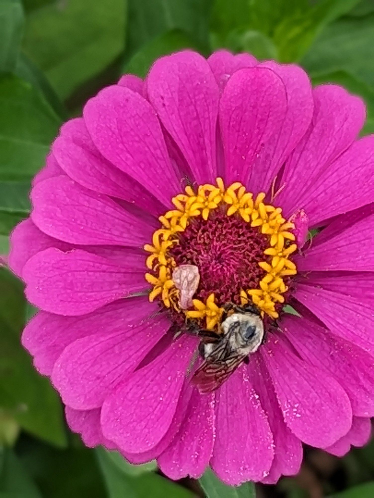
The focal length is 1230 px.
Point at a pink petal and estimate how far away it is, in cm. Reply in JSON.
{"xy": [41, 242], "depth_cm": 20.3}
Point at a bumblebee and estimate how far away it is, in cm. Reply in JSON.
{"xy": [228, 345], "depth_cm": 19.2}
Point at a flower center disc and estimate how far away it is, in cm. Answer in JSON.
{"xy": [222, 253], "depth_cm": 20.8}
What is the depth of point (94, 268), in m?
0.20
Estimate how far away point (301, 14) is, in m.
0.26
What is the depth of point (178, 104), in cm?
20.6
